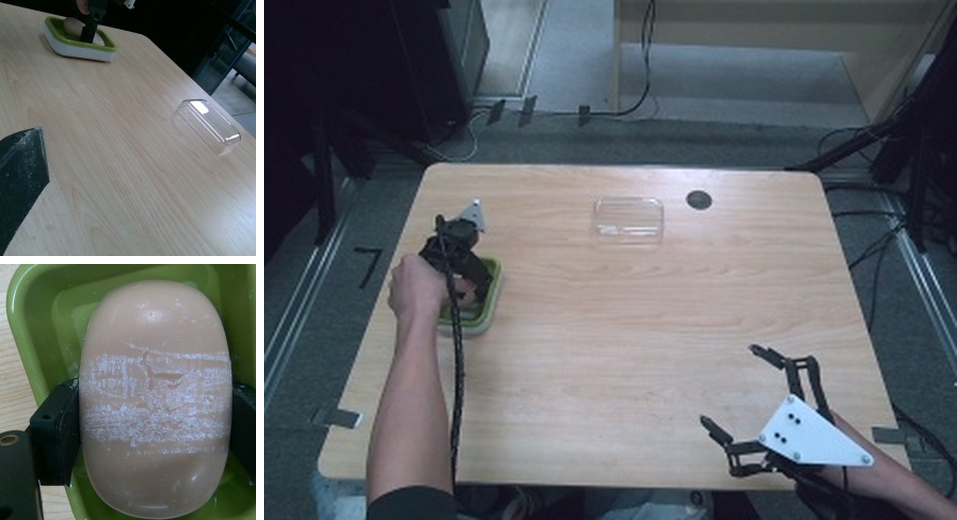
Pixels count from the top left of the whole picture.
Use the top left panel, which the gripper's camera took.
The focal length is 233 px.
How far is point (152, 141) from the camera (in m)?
0.362
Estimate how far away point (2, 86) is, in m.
0.304
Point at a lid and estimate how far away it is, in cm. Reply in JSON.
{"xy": [207, 125], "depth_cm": 44.7}
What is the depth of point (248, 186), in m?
0.387
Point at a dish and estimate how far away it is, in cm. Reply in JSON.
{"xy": [79, 45], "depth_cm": 42.3}
